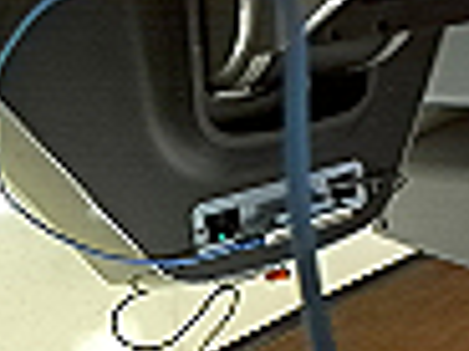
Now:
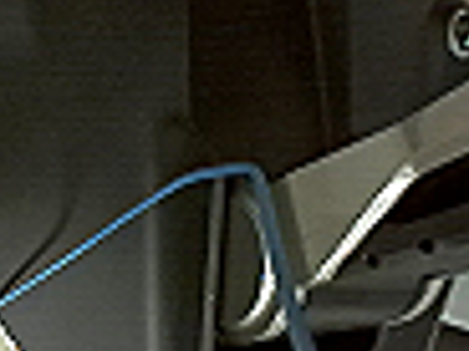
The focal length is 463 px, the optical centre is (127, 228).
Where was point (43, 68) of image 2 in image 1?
out of view
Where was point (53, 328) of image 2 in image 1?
[54, 103]
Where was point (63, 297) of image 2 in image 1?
[57, 73]
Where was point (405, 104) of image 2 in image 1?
out of view
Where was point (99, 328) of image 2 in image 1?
[97, 100]
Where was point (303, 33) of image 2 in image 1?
out of view
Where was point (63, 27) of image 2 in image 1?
out of view
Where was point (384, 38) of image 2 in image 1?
out of view
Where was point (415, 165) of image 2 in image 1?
out of view
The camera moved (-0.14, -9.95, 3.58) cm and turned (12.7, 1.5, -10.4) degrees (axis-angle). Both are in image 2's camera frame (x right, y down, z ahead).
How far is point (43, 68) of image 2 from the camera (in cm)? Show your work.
Match in image 1: out of view, so can't triangulate
Depth ~ 34.1 cm
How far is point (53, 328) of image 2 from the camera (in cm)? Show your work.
Match in image 1: (54, 103)
Lens distortion: small
With the camera's turn undone = (54, 103) rotated by (-12.7, -1.5, 10.4) degrees = (58, 196)
Parallax in y = 196 - 328 = -132 px
Pixels from centre = 196 - 228 = -32 px
Depth = (focal length * move down - pixels from centre * move ahead) / parallax = (463 * (-9.95) - (-32) * 3.58) / (-132) = (-4606.85 - (-114.56)) / (-132) = -4492.29 / (-132) = 34.0 cm
